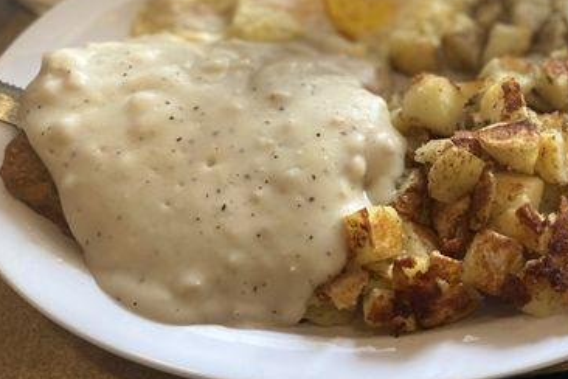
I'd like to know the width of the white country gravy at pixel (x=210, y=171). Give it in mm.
I'd put it at 131 millimetres.
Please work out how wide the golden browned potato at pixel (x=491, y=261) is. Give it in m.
Probably around 0.020 metres.
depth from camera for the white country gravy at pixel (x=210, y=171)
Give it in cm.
I'd estimate 44.2 centimetres.
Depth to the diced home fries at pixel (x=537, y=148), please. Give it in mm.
It's about 434 millimetres away.
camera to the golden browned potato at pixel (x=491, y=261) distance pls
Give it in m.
0.419 metres, roughly.
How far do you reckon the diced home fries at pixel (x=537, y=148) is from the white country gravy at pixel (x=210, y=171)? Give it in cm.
11.7 centimetres
